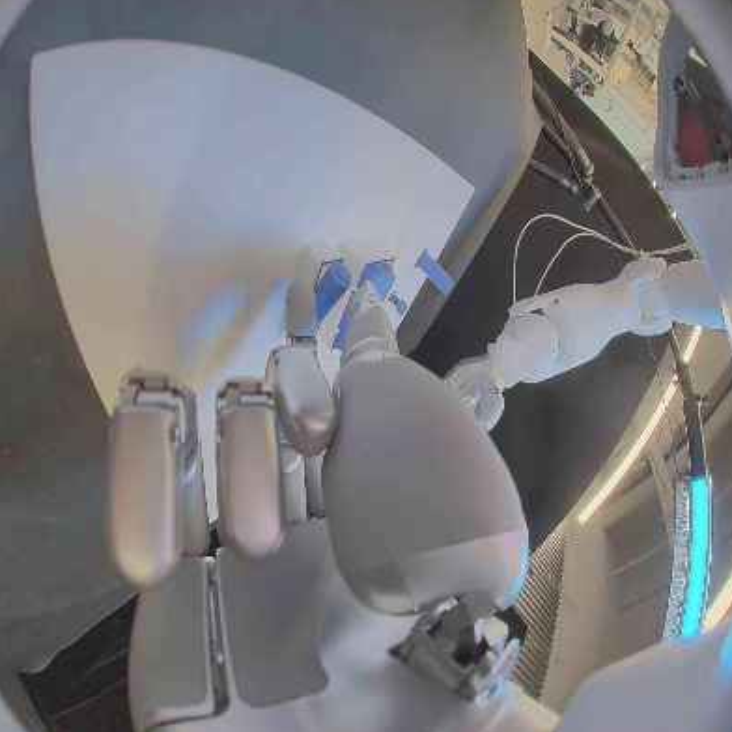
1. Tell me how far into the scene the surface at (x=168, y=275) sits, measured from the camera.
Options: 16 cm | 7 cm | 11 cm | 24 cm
7 cm
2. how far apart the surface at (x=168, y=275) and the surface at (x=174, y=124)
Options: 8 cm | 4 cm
4 cm
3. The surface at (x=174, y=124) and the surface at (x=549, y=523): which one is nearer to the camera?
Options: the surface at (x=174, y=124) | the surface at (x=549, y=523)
the surface at (x=174, y=124)
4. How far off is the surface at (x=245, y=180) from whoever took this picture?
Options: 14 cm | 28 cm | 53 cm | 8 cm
8 cm
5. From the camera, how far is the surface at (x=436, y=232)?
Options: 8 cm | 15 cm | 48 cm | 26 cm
26 cm
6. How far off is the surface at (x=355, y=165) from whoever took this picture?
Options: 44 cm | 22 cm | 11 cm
11 cm
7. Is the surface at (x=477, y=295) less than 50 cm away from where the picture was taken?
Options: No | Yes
No
